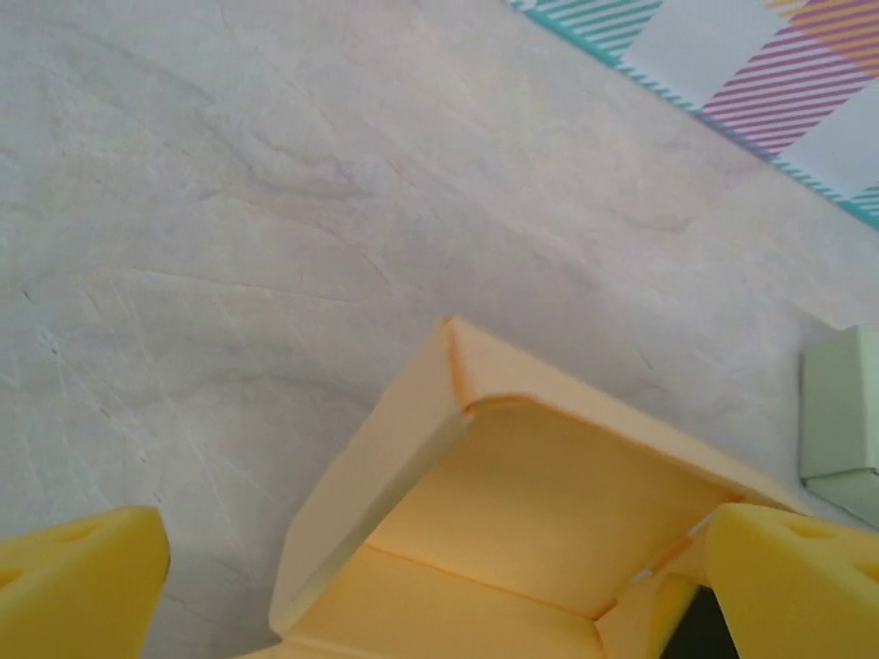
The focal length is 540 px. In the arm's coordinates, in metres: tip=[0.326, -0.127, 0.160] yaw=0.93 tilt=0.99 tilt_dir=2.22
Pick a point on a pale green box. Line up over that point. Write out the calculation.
Pale green box: at (841, 367)
Where the gripper would land: (346, 563)
Gap right in the picture ≈ 0.319 m
Gap up in the picture ≈ 0.122 m
Picture right, in the arm's axes = (cos(yaw), sin(yaw)) = (cos(0.93), sin(0.93)) = (0.598, 0.802)
Picture up, in the arm's axes = (-sin(yaw), cos(yaw)) = (-0.802, 0.598)
Move = gap right × picture right + gap up × picture up = 0.319 × (0.598, 0.802) + 0.122 × (-0.802, 0.598) = (0.093, 0.329) m
Goal = tip + move = (0.326, -0.127) + (0.093, 0.329) = (0.419, 0.202) m
Distance to move = √(0.093² + 0.329²) = 0.342 m
Lined up before the move (within 0.02 m)? 0.342 ≥ 0.02, so no
